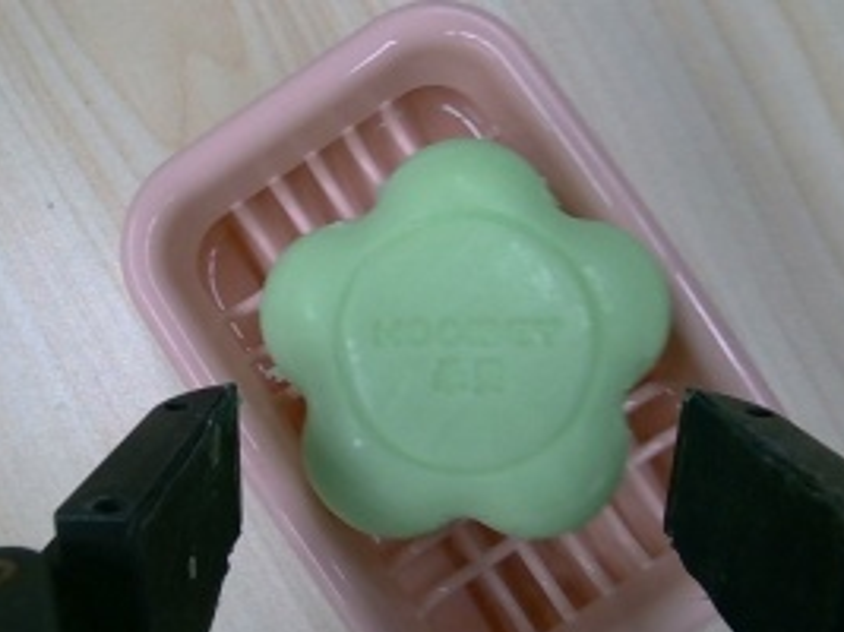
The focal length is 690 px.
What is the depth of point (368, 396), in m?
0.103
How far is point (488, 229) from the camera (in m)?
0.103
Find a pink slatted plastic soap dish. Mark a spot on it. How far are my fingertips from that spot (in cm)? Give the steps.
Where the fingertips would meet: pixel (442, 418), depth ≈ 11.2 cm
Pink slatted plastic soap dish: pixel (504, 624), depth ≈ 13.4 cm
Ahead = object depth - fingertip depth = 13.4 - 11.2 = 2.2 cm
Right of the fingertips ≈ 1.4 cm
Down from the fingertips ≈ 4.2 cm
Total distance = sqrt(ahead^2 + right^2 + down^2) = sqrt(2.2^2 + 1.4^2 + 4.2^2) = 4.9 cm
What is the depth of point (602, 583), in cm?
13.4
